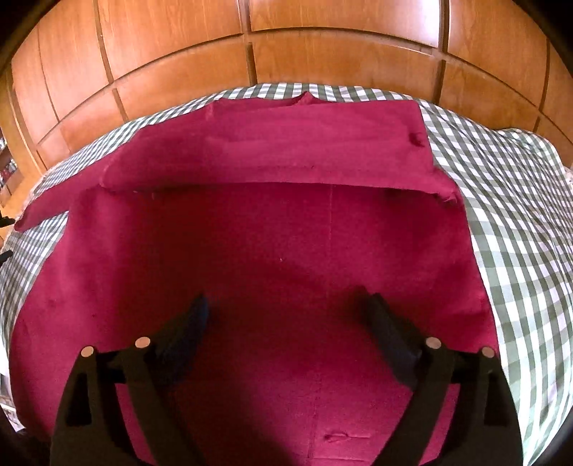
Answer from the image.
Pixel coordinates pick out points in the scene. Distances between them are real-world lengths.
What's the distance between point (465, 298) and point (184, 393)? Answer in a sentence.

The actual distance between point (465, 298) and point (184, 393) is close to 155 mm.

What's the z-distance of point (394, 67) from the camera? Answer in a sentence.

The estimated depth of point (394, 67) from the camera is 306 mm.

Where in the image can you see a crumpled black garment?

I can't tell, because I don't see any crumpled black garment.

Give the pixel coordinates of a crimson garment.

(273, 251)

